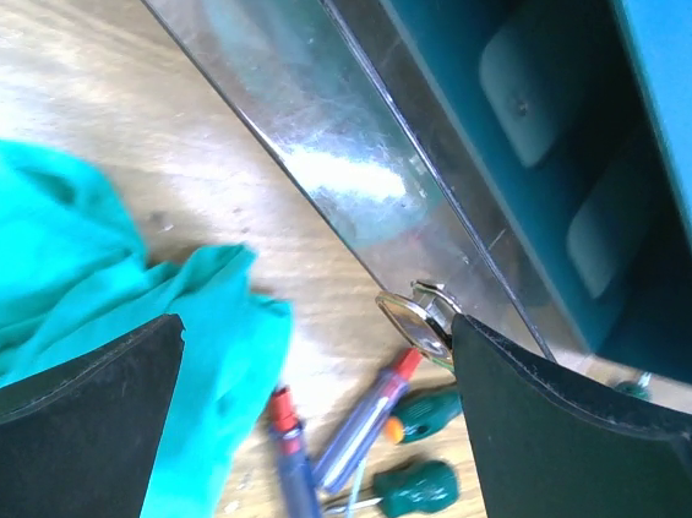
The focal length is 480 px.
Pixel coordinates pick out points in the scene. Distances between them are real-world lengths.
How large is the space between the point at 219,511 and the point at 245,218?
163 millimetres

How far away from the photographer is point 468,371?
0.131 meters

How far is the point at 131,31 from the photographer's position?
209mm

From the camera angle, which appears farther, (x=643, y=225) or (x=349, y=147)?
(x=643, y=225)

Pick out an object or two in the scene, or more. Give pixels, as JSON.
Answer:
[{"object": "clear drawer", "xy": [334, 150]}]

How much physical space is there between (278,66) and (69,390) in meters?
0.199

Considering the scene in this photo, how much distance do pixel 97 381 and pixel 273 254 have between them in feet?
0.553

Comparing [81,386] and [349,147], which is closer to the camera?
[81,386]

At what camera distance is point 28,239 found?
6.71 inches

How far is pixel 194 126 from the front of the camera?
0.752 ft

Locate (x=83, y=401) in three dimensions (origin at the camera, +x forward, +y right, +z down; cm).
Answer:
(9.1, -5.1, 2.8)

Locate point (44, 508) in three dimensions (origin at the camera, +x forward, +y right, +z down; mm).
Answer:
(78, -51, 42)

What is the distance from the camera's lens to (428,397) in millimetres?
325

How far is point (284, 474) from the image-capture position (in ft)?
0.896

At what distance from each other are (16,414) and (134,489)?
5.0 centimetres

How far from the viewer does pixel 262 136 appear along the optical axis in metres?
0.249

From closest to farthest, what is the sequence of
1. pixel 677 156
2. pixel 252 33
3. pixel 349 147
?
pixel 677 156
pixel 252 33
pixel 349 147

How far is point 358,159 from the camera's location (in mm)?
274
